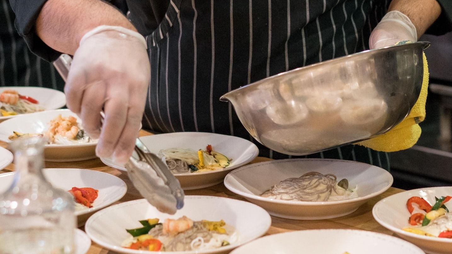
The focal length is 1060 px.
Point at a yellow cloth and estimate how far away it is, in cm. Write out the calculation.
Position in the image: (404, 127)
Edge pixels: (385, 150), (426, 56)
Span in the image = √((426 − 385)² + (150 − 56)²) = 103 px
True span ≈ 16.3 cm
Depth = focal length × true span ÷ span in the image = 1060 × 16.3 ÷ 103 = 167.7 cm
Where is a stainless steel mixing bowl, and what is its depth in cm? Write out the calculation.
Position in the image: (332, 100)
Edge pixels: (243, 123), (421, 76)
Span in the image = √((421 − 243)² + (123 − 76)²) = 184 px
True span ≈ 26.2 cm
Depth = focal length × true span ÷ span in the image = 1060 × 26.2 ÷ 184 = 150.9 cm
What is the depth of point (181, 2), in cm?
189.0
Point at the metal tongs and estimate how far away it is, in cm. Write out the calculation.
Position in the image: (143, 166)
Edge pixels: (59, 56), (177, 208)
Span in the image = √((177 − 59)² + (208 − 56)²) = 192 px
True span ≈ 27.6 cm
Depth = focal length × true span ÷ span in the image = 1060 × 27.6 ÷ 192 = 152.4 cm
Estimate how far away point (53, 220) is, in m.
1.173
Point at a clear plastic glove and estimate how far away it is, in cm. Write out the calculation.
Position in the image: (110, 87)
Edge pixels: (109, 25), (114, 159)
Span in the image = √((114 − 109)² + (159 − 25)²) = 134 px
True span ≈ 18.6 cm
Depth = focal length × true span ÷ span in the image = 1060 × 18.6 ÷ 134 = 147.1 cm
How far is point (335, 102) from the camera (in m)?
1.489
